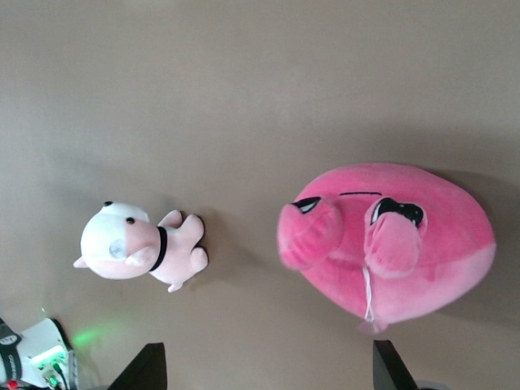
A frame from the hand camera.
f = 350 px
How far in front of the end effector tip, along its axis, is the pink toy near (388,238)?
6.4 cm
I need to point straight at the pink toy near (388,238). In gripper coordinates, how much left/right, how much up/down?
right 7.2 cm; up 4.0 cm
